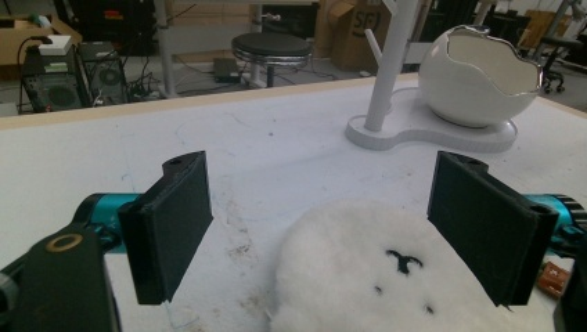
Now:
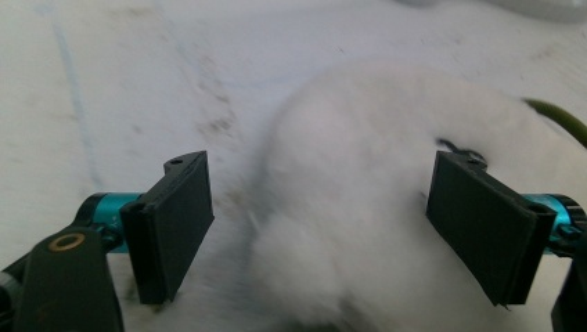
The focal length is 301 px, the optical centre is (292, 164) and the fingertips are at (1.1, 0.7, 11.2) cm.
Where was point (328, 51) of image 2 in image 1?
[316, 190]
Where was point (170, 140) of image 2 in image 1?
[210, 262]
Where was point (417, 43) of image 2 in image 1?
[379, 178]
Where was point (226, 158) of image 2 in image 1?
[247, 272]
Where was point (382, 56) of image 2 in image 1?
[354, 190]
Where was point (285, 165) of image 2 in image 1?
[287, 274]
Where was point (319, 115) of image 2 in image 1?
[310, 238]
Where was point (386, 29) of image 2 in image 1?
[357, 169]
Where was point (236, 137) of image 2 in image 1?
[253, 257]
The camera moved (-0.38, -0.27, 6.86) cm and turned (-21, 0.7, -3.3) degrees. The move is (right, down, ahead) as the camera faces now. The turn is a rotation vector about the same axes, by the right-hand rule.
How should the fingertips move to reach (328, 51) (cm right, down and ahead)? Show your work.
Match in image 1: (316, 190)
Lens distortion: small
Without the rotation = (316, 190) rotated by (21, -0.7, 3.3) degrees = (315, 79)
Parallax in y = 79 - 51 = 28 px
Pixels from centre = 79 - 164 = -85 px
Depth = (focal length × move down - pixels from centre × move ahead) / parallax = (301 × (-0.27) - (-85) × 6.86) / 28 = (-81.27 - (-583.1)) / 28 = 501.83 / 28 = 17.9 cm
Right of the camera = (x - centre x) × depth / focal length = (328 - 292) × 17.9 / 301 = 2.1 cm
Down from the camera = (y - centre y) × depth / focal length = (51 - 164) × 17.9 / 301 = -6.7 cm
Offset = (right, down, depth) - fingertips = (2.1, -6.7, 17.9) - (1.1, 0.7, 11.2) = (1.0, -7.4, 6.7) cm
If I closed now, would that point be between the fingertips? no
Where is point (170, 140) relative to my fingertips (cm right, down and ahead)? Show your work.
Match in image 1: (210, 262)
Lens distortion: small
Without the rotation = (210, 262) rotated by (21, -0.7, 3.3) degrees = (208, 144)
Parallax in x = 208 - 170 = 38 px
Pixels from centre = 208 - 292 = -84 px
Depth = (focal length × move right - pixels from centre × move ahead) / parallax = (301 × (-0.38) - (-84) × 6.86) / 38 = (-114.38 - (-576.24)) / 38 = 461.86 / 38 = 12.2 cm
Right of the camera = (x - centre x) × depth / focal length = (170 - 292) × 12.2 / 301 = -4.9 cm
Down from the camera = (y - centre y) × depth / focal length = (140 - 164) × 12.2 / 301 = -1.0 cm
Offset = (right, down, depth) - fingertips = (-4.9, -1.0, 12.2) - (1.1, 0.7, 11.2) = (-6.0, -1.7, 1.0) cm
If I closed now, would that point be between the fingertips? no
